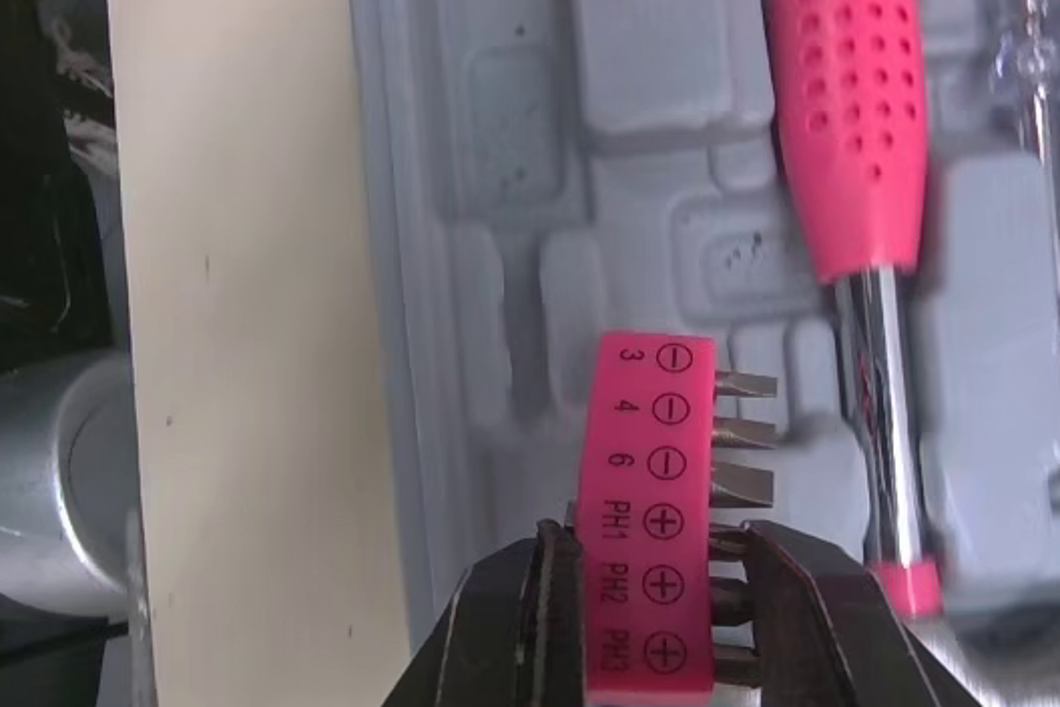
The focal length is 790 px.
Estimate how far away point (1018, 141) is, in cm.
12.0
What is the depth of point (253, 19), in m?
0.134
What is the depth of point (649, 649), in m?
0.094
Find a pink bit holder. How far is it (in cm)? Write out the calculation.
Pixel: (651, 515)
Edges: (643, 704), (646, 334)
Size in pixels = sqrt((646 - 643)^2 + (704 - 334)^2) = 370 px
Physical size ≈ 4.8 cm
Distance from the camera = focal length * physical size / size in pixels = 790 * 4.8 / 370 = 10.2 cm
